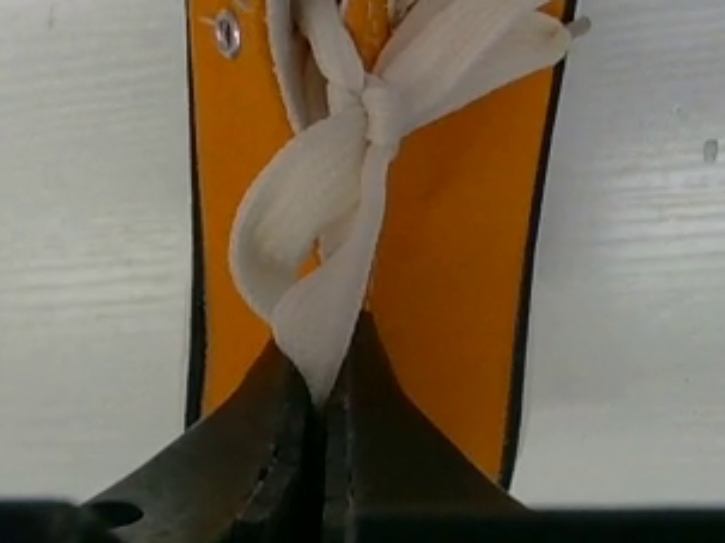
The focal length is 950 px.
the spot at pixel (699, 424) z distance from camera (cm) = 25.2
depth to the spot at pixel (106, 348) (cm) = 26.4
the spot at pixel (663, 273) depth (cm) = 23.7
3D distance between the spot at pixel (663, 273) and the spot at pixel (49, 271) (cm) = 16.2
